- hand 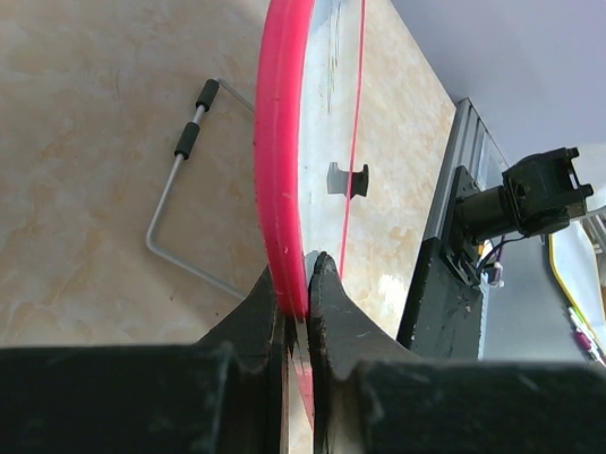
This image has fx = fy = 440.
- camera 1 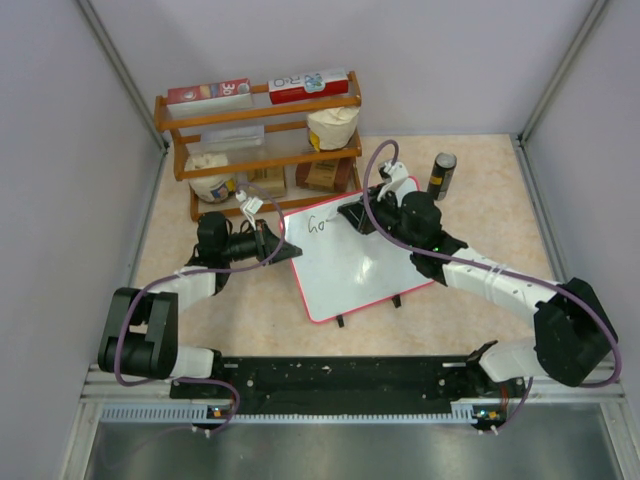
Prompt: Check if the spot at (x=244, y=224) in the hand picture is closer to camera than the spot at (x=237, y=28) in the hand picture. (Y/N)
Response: Y

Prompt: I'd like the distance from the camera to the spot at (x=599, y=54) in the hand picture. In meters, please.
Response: 0.671 meters, roughly.

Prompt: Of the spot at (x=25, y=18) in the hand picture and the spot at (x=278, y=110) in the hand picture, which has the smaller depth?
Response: The spot at (x=278, y=110) in the hand picture is closer to the camera.

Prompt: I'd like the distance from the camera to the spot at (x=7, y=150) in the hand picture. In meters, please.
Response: I'd estimate 0.207 meters.

